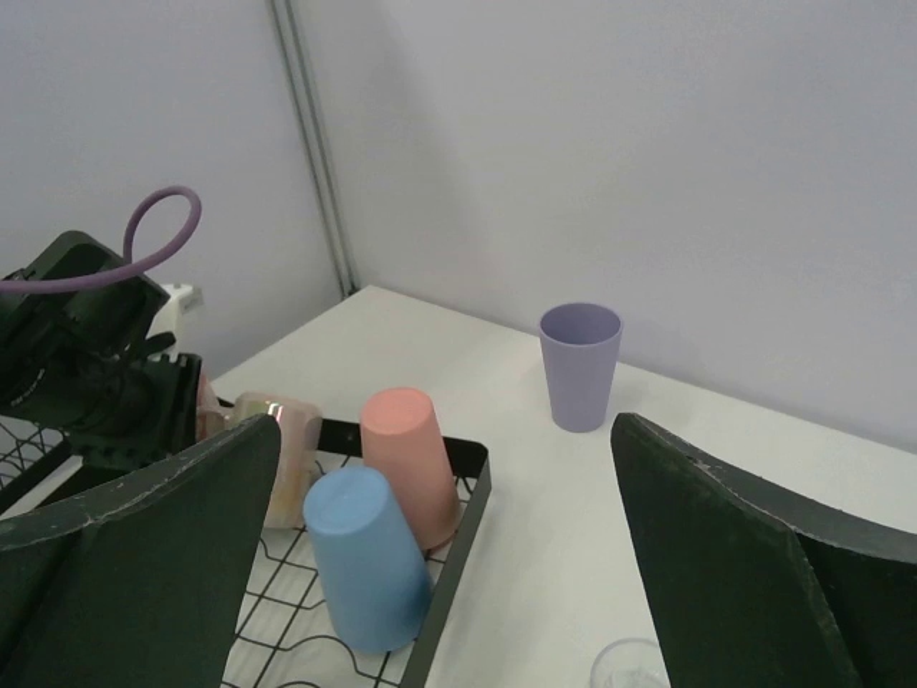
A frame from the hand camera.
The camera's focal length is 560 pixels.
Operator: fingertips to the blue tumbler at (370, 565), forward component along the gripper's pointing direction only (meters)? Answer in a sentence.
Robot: The approach depth from the fingertips to the blue tumbler at (370, 565) is about 0.053 meters.
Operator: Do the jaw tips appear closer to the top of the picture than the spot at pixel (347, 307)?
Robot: No.
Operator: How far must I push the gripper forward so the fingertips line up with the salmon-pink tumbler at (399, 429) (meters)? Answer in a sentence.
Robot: The approach depth from the fingertips to the salmon-pink tumbler at (399, 429) is about 0.158 meters.
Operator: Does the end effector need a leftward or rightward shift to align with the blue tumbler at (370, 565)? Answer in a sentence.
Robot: With respect to the fingers, the blue tumbler at (370, 565) is located on the left.
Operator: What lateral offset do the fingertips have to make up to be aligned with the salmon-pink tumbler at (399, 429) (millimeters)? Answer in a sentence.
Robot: The side-to-side move that centers the gripper on the salmon-pink tumbler at (399, 429) is 43 millimeters to the left.
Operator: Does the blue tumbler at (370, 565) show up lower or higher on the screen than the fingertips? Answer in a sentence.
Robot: In the picture, the blue tumbler at (370, 565) appears lower than the fingertips.
